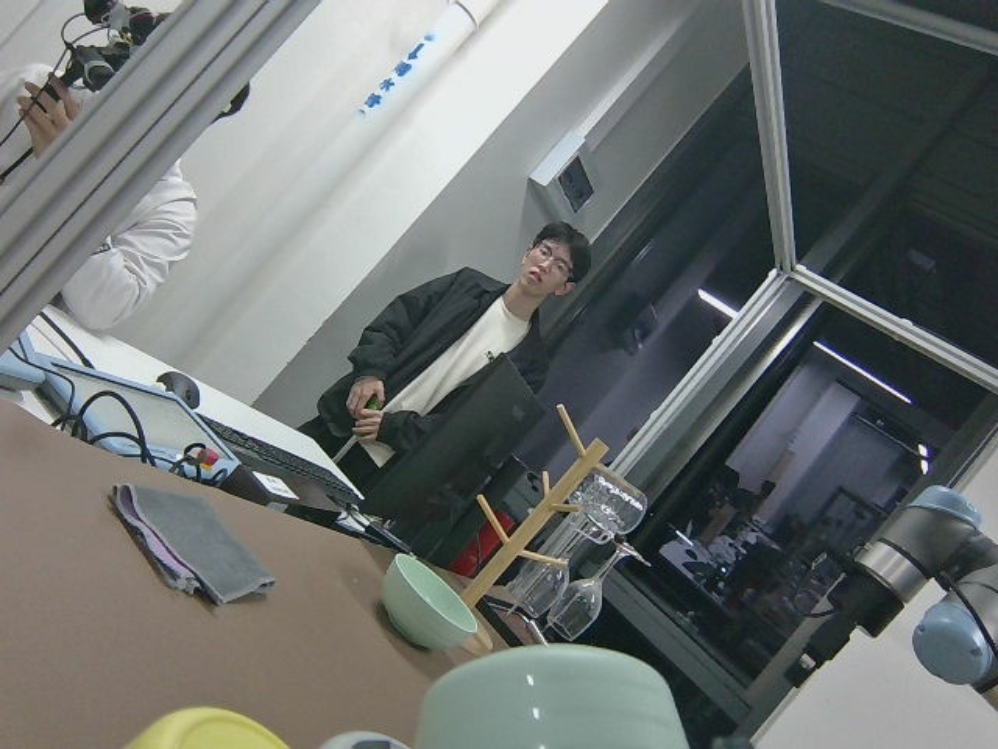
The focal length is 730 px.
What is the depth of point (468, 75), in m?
2.648
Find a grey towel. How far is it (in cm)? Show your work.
Position in the image: (189, 542)
Edges: (137, 487), (237, 599)
Size in the image = √((237 - 137)² + (599 - 487)²) = 150 px
Actual size ≈ 13.2 cm
Distance = focal length × actual size / size in the image = 730 × 13.2 / 150 = 64.2 cm
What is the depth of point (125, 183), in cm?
53.7
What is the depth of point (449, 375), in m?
2.046
